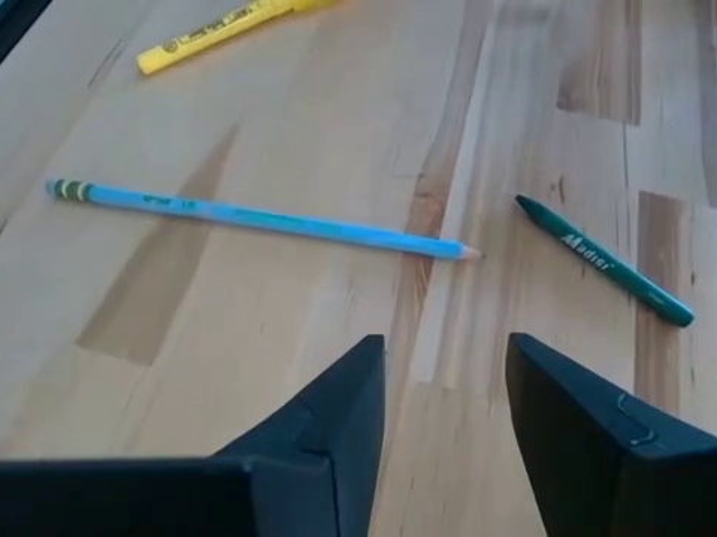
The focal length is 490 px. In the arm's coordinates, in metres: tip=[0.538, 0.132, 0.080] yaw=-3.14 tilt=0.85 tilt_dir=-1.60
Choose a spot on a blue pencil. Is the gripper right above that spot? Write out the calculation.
Blue pencil: pixel (73, 191)
Where the gripper would land: (423, 421)
Error right in the picture ≈ -0.146 m
Error up in the picture ≈ 0.089 m
Picture right, in the arm's axes = (cos(yaw), sin(yaw)) = (cos(-3.14), sin(-3.14)) = (-1.000, -0.002)
Picture up, in the arm's axes = (-sin(yaw), cos(yaw)) = (0.002, -1.000)
Move = error right * picture right + error up * picture up = -0.146 * (-1.000, -0.002) + 0.089 * (0.002, -1.000) = (0.146, -0.089) m
Target = tip + move = (0.538, 0.132) + (0.146, -0.089) = (0.684, 0.043) m
Distance to move = sqrt(0.146^2 + (-0.089)^2) = 0.171 m
Lined up (within 0.02 m)? 0.171 >= 0.02, so no
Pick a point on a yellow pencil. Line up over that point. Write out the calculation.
Yellow pencil: pixel (233, 24)
Where the gripper would land: (423, 421)
Error right in the picture ≈ -0.095 m
Error up in the picture ≈ 0.190 m
Picture right, in the arm's axes = (cos(yaw), sin(yaw)) = (cos(-3.14), sin(-3.14)) = (-1.000, -0.002)
Picture up, in the arm's axes = (-sin(yaw), cos(yaw)) = (0.002, -1.000)
Move = error right * picture right + error up * picture up = -0.095 * (-1.000, -0.002) + 0.190 * (0.002, -1.000) = (0.095, -0.190) m
Target = tip + move = (0.538, 0.132) + (0.095, -0.190) = (0.633, -0.058) m
Distance to move = sqrt(0.095^2 + (-0.190)^2) = 0.212 m
Lined up already (within 0.02 m)? 0.212 >= 0.02, so no
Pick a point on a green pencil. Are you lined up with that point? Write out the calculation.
Green pencil: pixel (616, 269)
Where the gripper would land: (423, 421)
Error right in the picture ≈ 0.083 m
Error up in the picture ≈ 0.064 m
Picture right, in the arm's axes = (cos(yaw), sin(yaw)) = (cos(-3.14), sin(-3.14)) = (-1.000, -0.002)
Picture up, in the arm's axes = (-sin(yaw), cos(yaw)) = (0.002, -1.000)
Move = error right * picture right + error up * picture up = 0.083 * (-1.000, -0.002) + 0.064 * (0.002, -1.000) = (-0.083, -0.064) m
Target = tip + move = (0.538, 0.132) + (-0.083, -0.064) = (0.455, 0.068) m
Distance to move = sqrt((-0.083)^2 + (-0.064)^2) = 0.105 m
Lined up (within 0.02 m)? 0.105 >= 0.02, so no
